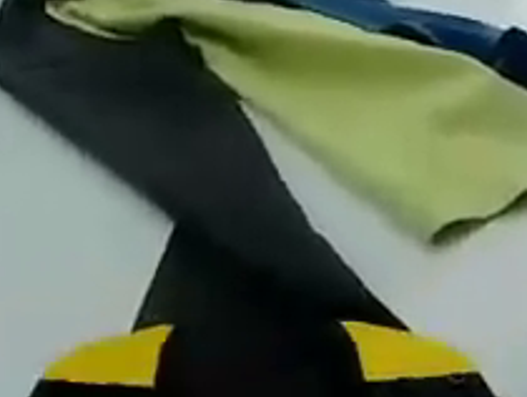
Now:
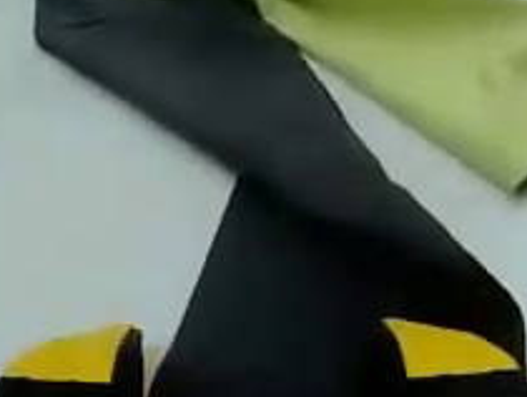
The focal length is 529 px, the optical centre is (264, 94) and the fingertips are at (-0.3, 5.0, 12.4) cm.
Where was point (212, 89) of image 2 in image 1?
[154, 135]
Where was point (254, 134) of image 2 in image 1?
[192, 182]
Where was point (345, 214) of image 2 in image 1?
[269, 262]
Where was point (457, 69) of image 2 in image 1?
[387, 121]
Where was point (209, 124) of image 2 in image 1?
[151, 170]
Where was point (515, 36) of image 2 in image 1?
[444, 91]
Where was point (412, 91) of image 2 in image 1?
[342, 143]
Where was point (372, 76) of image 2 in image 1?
[305, 127]
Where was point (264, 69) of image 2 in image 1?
[204, 117]
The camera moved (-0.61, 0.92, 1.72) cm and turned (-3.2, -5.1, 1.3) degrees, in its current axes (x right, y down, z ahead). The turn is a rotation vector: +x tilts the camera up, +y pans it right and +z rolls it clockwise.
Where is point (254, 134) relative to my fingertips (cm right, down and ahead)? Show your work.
Match in image 1: (192, 182)
Lens distortion: too large to triangulate
Depth by eye: about 19.3 cm
Right of the camera = (x - centre x) * depth / focal length = (254 - 264) * 19.3 / 529 = -0.4 cm
Down from the camera = (y - centre y) * depth / focal length = (134 - 94) * 19.3 / 529 = 1.5 cm
From the fingertips = (right, down, depth) - fingertips = (-0.4, 1.5, 19.3) - (-0.3, 5.0, 12.4) = (-0.1, -3.5, 6.9) cm
Is that point where the fingertips would close? no
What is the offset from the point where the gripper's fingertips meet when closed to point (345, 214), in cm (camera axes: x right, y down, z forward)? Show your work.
Match in image 1: (269, 262)
Lens distortion: small
With the camera's turn undone = (269, 262) rotated by (3.2, 5.1, -1.3) degrees = (319, 230)
Shift in x = 319 - 345 = -26 px
Pixels from centre = 319 - 264 = 55 px
Depth = (focal length * move right - pixels from centre * move ahead) / shift = (529 * (-0.61) - 55 * 1.72) / (-26) = (-322.69 - 94.6) / (-26) = -417.29 / (-26) = 16.0 cm
Right of the camera = (x - centre x) * depth / focal length = (345 - 264) * 16.0 / 529 = 2.4 cm
Down from the camera = (y - centre y) * depth / focal length = (214 - 94) * 16.0 / 529 = 3.6 cm
From the fingertips = (right, down, depth) - fingertips = (2.4, 3.6, 16.0) - (-0.3, 5.0, 12.4) = (2.7, -1.4, 3.6) cm
Is that point where the fingertips would close? no
